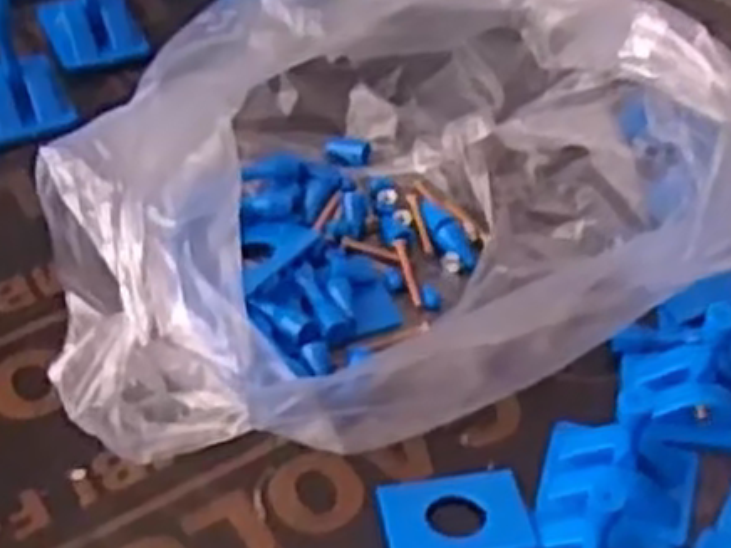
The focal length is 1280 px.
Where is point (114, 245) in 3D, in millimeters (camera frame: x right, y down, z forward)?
(-64, -7, 331)

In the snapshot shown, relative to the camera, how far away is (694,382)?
1.273ft

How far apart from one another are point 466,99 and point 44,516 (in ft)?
0.71

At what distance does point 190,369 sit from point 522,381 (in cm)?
10.7

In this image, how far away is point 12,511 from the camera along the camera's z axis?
1.219 ft

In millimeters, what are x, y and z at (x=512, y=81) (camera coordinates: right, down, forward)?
(56, -73, 484)

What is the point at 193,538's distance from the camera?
0.36 meters

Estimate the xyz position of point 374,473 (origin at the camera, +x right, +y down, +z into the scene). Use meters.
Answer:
(0.003, 0.060, 0.381)

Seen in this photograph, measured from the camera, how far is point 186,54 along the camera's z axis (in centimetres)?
41.6

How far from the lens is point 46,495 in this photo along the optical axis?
375mm

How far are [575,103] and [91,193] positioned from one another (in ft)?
0.69

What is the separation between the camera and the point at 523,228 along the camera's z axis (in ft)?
1.48

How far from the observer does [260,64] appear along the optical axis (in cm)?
42.0

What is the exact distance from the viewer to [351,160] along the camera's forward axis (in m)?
0.47

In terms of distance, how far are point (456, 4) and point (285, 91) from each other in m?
0.08

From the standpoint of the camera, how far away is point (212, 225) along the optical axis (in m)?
0.41
